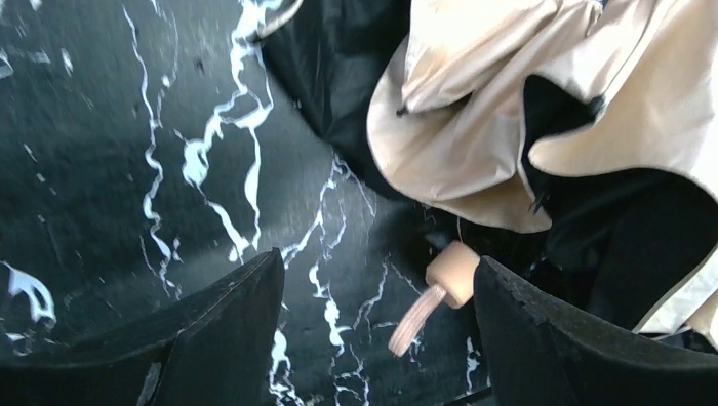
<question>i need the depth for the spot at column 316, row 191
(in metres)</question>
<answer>0.238 metres</answer>
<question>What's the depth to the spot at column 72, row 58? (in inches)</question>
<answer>7.4 inches</answer>
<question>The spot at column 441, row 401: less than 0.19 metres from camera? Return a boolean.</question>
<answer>False</answer>
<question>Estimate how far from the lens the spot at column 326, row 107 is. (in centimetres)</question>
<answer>23.0 centimetres</answer>
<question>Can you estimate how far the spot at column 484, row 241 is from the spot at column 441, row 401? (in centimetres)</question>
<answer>12.0 centimetres</answer>
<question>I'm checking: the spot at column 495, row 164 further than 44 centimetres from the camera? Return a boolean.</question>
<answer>False</answer>
